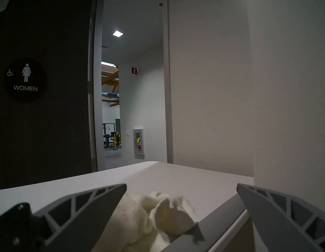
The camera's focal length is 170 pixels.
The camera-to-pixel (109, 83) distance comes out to 484.6 centimetres.
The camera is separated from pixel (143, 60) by 352.1 centimetres.
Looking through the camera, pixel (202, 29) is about 70.6 centimetres away.
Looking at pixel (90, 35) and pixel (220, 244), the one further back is pixel (90, 35).
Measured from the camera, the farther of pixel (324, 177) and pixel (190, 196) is pixel (190, 196).
